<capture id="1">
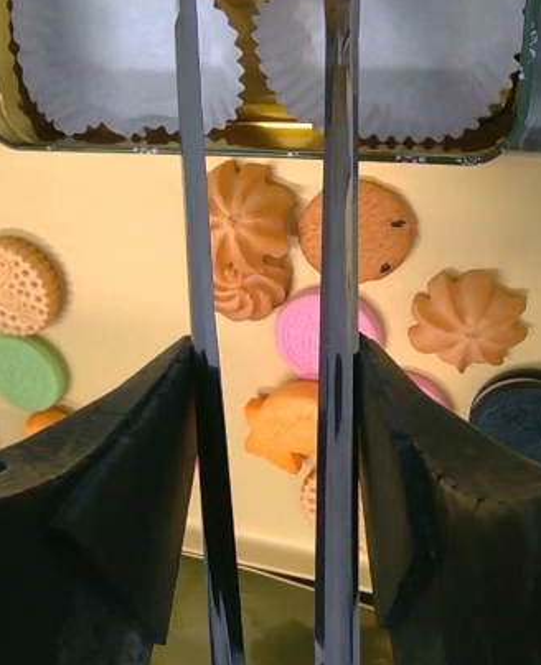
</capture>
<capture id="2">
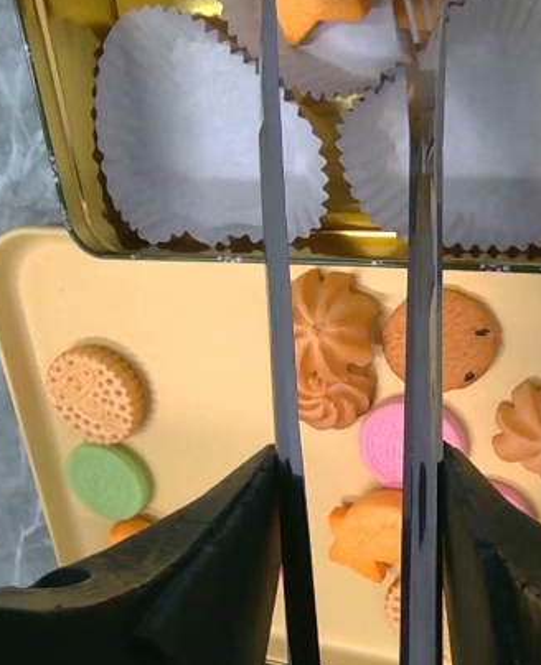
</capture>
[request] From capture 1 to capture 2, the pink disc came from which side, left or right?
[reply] left
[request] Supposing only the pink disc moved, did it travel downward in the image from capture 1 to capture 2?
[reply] yes
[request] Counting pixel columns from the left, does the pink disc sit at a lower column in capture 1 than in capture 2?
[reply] yes
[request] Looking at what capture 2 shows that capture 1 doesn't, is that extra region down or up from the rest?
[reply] up
